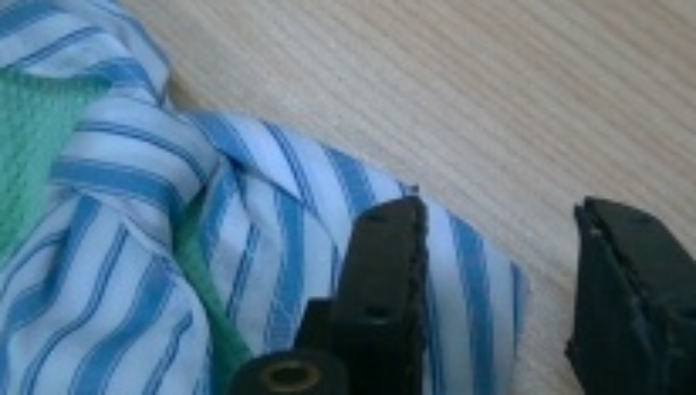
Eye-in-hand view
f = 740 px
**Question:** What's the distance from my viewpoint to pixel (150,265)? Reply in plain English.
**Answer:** Around 0.113 metres.

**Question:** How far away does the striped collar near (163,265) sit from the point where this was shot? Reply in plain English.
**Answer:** About 0.111 metres.

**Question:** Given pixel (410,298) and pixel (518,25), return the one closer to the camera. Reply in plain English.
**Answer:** Pixel (410,298), it seems.

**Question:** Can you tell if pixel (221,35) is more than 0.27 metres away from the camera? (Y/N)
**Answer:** N

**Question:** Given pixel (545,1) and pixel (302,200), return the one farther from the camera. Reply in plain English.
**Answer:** pixel (545,1)

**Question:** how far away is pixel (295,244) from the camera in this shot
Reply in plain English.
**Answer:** It's about 0.108 metres away.

